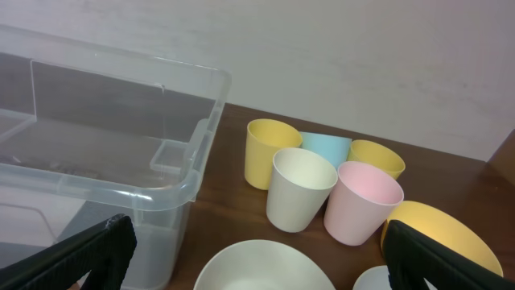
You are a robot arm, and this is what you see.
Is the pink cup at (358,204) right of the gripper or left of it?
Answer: Right, that's it.
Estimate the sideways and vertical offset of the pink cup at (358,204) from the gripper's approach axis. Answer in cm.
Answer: To line the gripper up with the pink cup at (358,204) in its own frame, it should move 11.0 cm to the right and 10.3 cm down.
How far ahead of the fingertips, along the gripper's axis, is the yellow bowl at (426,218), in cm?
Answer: About 20.0 cm.
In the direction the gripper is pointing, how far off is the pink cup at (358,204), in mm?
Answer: 156 mm from the fingertips.
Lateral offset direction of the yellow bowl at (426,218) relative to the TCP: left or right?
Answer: My answer: right.
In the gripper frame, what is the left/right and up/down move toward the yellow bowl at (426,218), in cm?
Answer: Move 22.6 cm to the right and 16.1 cm down.
